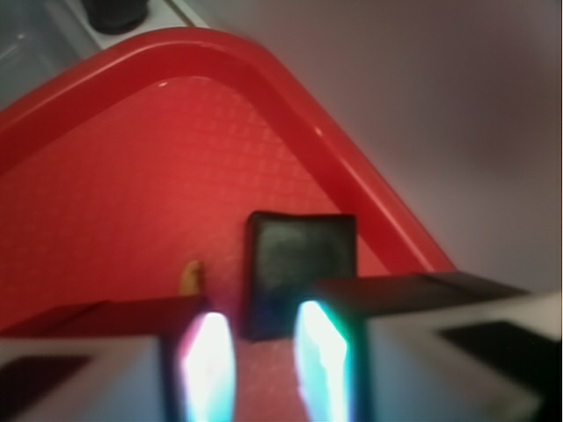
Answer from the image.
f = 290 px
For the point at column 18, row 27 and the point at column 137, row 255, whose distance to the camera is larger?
the point at column 18, row 27
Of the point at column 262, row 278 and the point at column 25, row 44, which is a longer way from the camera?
the point at column 25, row 44
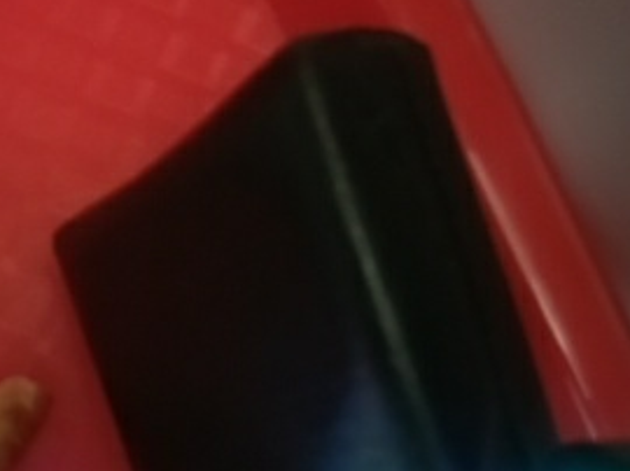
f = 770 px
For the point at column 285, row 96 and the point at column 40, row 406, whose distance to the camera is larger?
the point at column 40, row 406
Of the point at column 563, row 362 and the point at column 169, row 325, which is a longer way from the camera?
the point at column 563, row 362
